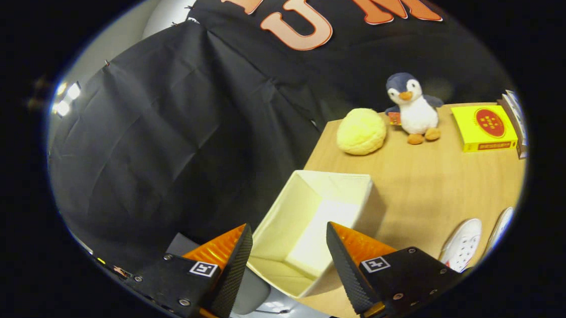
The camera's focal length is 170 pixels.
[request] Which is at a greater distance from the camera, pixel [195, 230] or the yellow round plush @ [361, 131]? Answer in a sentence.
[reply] My answer is pixel [195, 230].
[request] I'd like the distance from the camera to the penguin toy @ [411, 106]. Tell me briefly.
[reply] 33.2 centimetres.
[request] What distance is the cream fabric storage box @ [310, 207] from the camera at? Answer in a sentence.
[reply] The depth is 43.4 centimetres.
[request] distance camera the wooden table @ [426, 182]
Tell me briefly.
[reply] About 29.2 centimetres.
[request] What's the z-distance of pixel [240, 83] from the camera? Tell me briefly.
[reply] 88.1 centimetres from the camera.
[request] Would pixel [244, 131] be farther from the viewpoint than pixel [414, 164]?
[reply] yes
